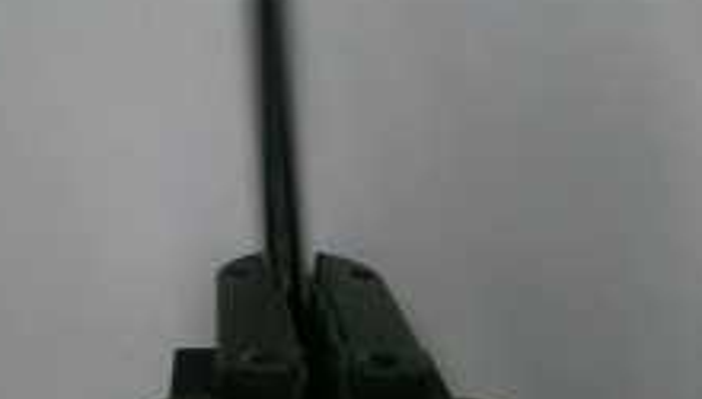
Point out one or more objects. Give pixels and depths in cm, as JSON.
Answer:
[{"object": "thin black brush", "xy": [276, 116], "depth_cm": 11.7}]

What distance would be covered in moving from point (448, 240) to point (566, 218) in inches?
0.79

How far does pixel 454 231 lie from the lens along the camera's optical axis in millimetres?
118

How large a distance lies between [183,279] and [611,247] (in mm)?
70

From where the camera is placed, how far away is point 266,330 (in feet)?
0.26

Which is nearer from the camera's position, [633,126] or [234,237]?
[234,237]

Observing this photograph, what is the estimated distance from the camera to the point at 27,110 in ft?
0.36

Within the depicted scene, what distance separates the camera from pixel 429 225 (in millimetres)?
118

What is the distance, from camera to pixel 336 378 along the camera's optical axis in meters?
0.08

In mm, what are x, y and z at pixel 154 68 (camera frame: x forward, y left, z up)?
(115, 33, 22)

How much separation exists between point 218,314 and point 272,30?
0.06m

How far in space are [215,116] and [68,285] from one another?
0.04m

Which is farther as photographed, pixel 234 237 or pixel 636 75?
pixel 636 75

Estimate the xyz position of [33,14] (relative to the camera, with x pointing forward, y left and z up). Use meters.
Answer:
(0.114, 0.054, 0.032)

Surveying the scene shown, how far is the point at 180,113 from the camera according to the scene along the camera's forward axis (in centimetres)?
11.5

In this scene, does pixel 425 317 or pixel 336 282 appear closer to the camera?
pixel 336 282

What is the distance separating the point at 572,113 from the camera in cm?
12.7

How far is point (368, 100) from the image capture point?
0.12m
